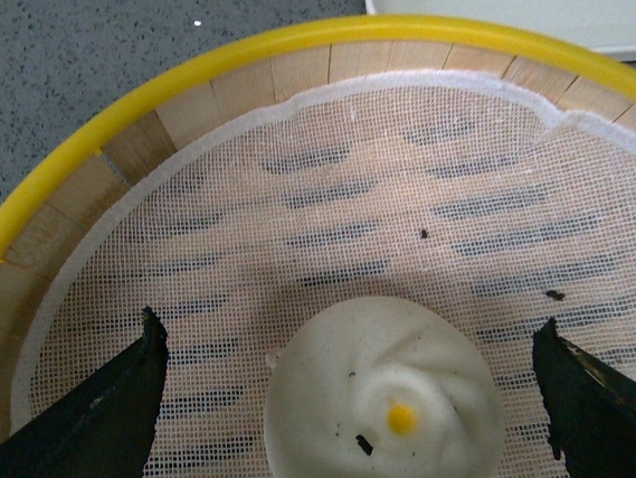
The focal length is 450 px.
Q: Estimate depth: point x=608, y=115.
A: It's about 128 millimetres away.
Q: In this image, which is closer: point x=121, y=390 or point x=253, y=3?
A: Pretty sure it's point x=121, y=390.
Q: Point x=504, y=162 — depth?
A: It's roughly 149 millimetres from the lens.
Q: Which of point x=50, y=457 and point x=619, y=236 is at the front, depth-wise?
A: Point x=50, y=457 is in front.
